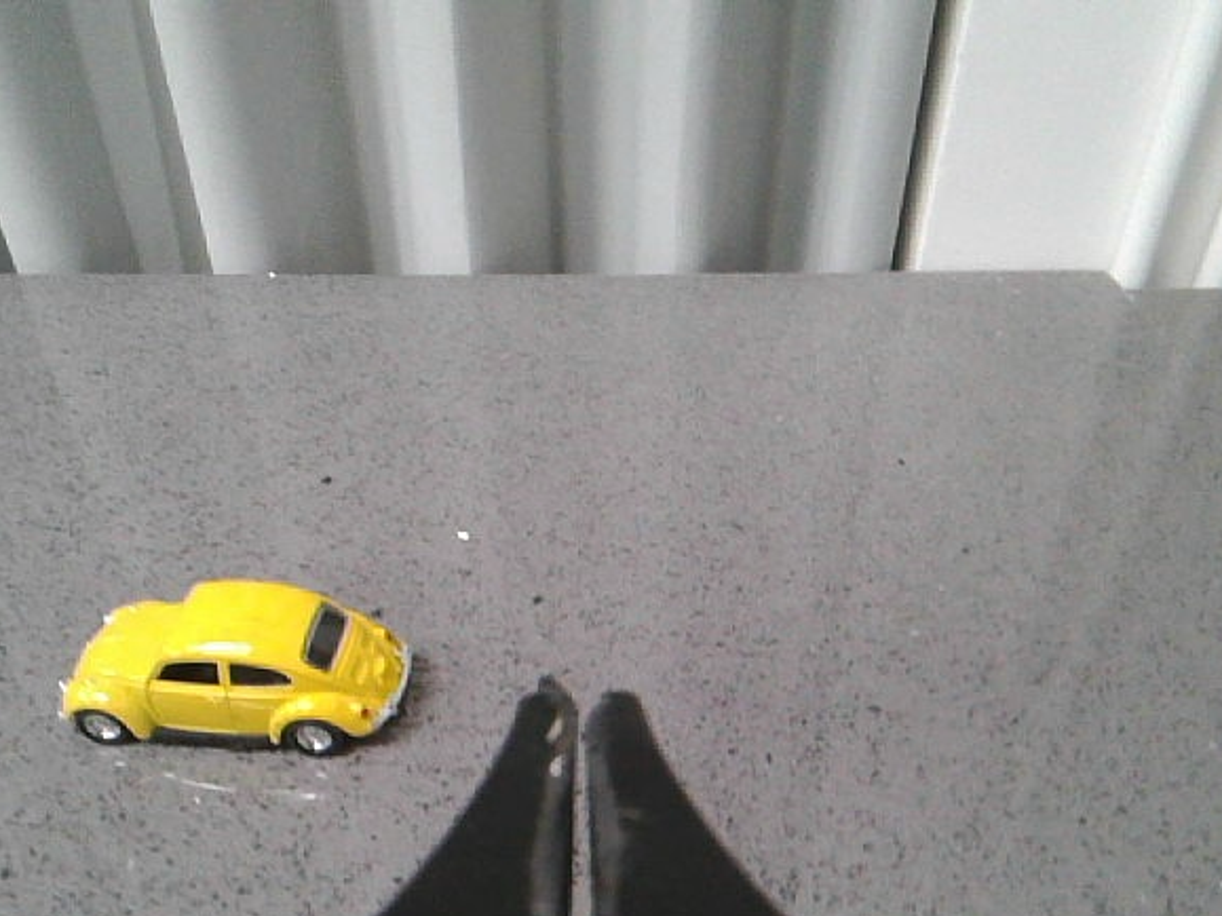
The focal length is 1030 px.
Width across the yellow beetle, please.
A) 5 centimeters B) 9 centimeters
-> A
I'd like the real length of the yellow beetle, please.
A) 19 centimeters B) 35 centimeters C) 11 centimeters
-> C
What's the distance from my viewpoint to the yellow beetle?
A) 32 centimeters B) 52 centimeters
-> A
